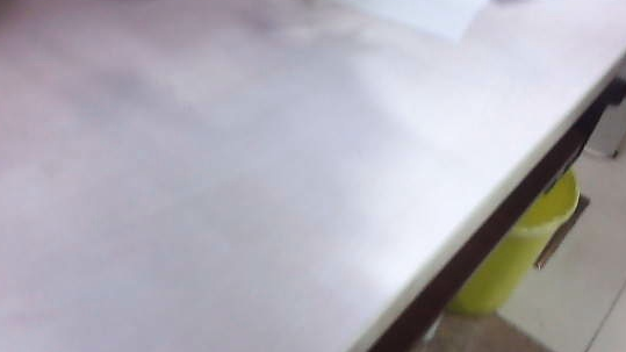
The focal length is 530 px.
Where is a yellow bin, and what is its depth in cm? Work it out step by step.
Location: (487, 289)
Opposite edges: (468, 313), (576, 181)
Size in the image = √((576 - 468)² + (313 - 181)²) = 171 px
True size ≈ 30.3 cm
Distance from the camera = focal length · true size / size in the image = 530 · 30.3 / 171 = 93.9 cm
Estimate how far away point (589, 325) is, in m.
1.02
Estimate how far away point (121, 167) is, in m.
0.22
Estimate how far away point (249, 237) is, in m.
0.20
